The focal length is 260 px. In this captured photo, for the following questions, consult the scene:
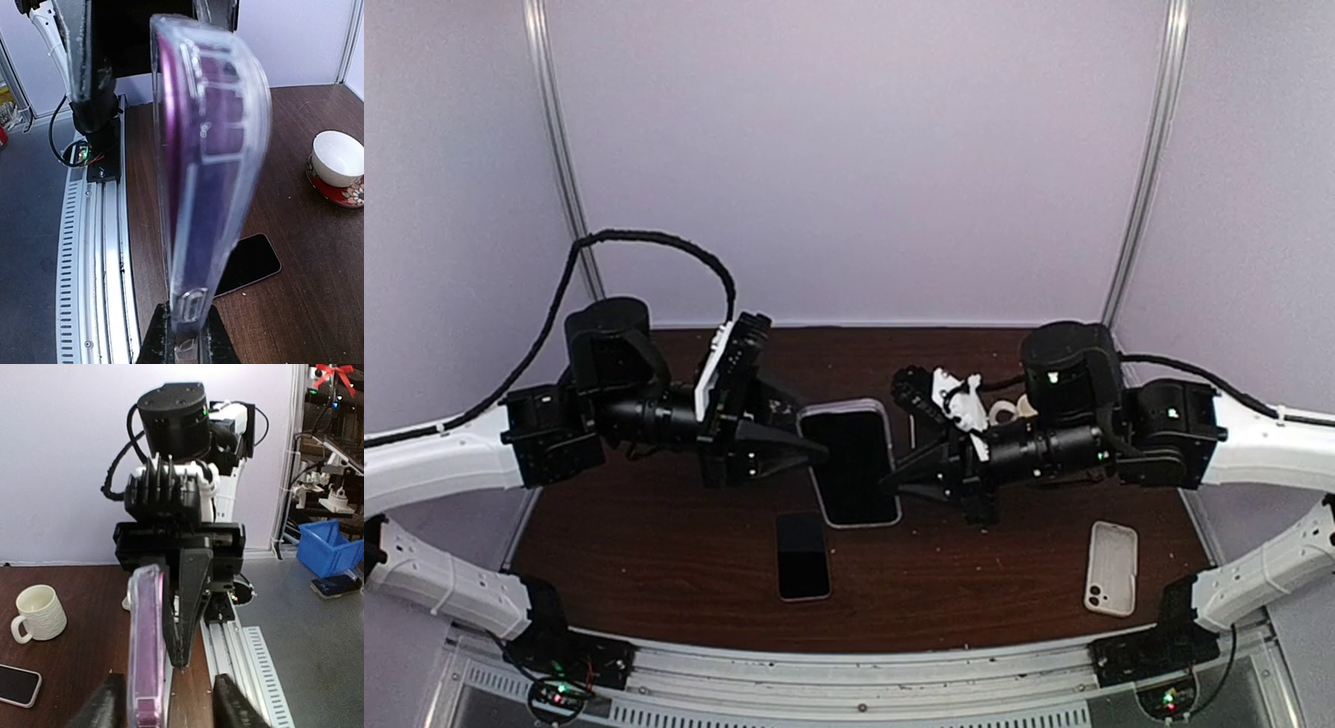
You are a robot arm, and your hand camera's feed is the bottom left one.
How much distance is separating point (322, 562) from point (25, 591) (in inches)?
30.73

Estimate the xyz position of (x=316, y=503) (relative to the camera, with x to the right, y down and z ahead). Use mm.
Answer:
(730, -234, 1243)

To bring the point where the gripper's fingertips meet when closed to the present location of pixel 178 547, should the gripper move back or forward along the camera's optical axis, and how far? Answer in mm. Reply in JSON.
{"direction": "forward", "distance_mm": 89}

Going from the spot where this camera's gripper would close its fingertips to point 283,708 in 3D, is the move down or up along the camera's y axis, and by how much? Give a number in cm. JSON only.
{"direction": "down", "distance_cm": 22.2}

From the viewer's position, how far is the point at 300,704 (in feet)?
1.178

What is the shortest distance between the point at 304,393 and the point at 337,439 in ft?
0.501

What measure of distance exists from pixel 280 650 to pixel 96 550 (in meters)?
0.602

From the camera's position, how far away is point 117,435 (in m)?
0.617

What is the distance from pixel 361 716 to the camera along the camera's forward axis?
0.315m

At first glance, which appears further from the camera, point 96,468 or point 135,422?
point 96,468

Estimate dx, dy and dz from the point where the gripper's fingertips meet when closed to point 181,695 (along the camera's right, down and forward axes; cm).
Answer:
(0.7, 20.2, 29.8)

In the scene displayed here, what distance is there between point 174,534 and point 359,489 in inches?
167.82

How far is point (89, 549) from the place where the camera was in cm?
77.3

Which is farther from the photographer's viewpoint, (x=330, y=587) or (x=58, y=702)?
(x=330, y=587)

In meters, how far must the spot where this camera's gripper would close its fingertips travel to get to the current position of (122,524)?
0.133

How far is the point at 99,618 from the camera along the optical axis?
0.544 m

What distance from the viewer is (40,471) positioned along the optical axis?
63.8 cm

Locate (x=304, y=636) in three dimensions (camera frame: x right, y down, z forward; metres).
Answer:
(0.276, 0.199, 0.501)

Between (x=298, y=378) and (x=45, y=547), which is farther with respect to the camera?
(x=45, y=547)

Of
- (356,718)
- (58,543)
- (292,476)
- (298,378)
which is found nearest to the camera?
(356,718)

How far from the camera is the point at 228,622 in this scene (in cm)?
54.4

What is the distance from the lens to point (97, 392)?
555 millimetres

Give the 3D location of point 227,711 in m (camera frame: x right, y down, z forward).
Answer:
(0.016, 0.055, 0.072)

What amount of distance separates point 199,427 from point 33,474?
64.9cm

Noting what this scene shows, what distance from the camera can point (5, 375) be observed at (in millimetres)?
484

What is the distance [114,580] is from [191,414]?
56.8 centimetres

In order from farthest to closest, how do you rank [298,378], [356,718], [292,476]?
[292,476], [298,378], [356,718]
